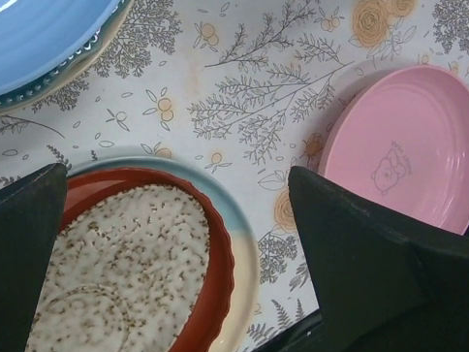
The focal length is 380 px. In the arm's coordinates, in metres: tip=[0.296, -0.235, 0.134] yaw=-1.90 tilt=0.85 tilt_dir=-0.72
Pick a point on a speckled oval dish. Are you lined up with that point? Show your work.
Speckled oval dish: pixel (107, 175)
Going straight down, the gripper lands at: (111, 136)
Gap right in the image: about -0.008 m
Gap up in the image: about -0.020 m
Image right, in the arm's axes = (cos(yaw), sin(yaw)) = (cos(-1.90), sin(-1.90)) = (-0.323, -0.946)
Image up, in the arm's axes = (-sin(yaw), cos(yaw)) = (0.946, -0.323)
Move = gap right * image right + gap up * image up = -0.008 * (-0.323, -0.946) + (-0.020) * (0.946, -0.323) = (-0.016, 0.014) m
Target = tip + move = (0.296, -0.235) + (-0.016, 0.014) = (0.280, -0.221) m
Distance to move = sqrt((-0.016)^2 + 0.014^2) = 0.021 m
Lined up (within 0.02 m)? 0.021 >= 0.02, so no
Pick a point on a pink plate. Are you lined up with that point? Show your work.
Pink plate: pixel (406, 144)
Going straight down, the gripper lands at: (111, 136)
Gap right in the image: about 0.274 m
Gap up in the image: about -0.019 m
Image right, in the arm's axes = (cos(yaw), sin(yaw)) = (cos(-1.90), sin(-1.90)) = (-0.323, -0.946)
Image up, in the arm's axes = (-sin(yaw), cos(yaw)) = (0.946, -0.323)
Move = gap right * image right + gap up * image up = 0.274 * (-0.323, -0.946) + (-0.019) * (0.946, -0.323) = (-0.106, -0.253) m
Target = tip + move = (0.296, -0.235) + (-0.106, -0.253) = (0.190, -0.488) m
Distance to move = sqrt((-0.106)^2 + (-0.253)^2) = 0.274 m
Lined up (within 0.02 m)? 0.274 >= 0.02, so no
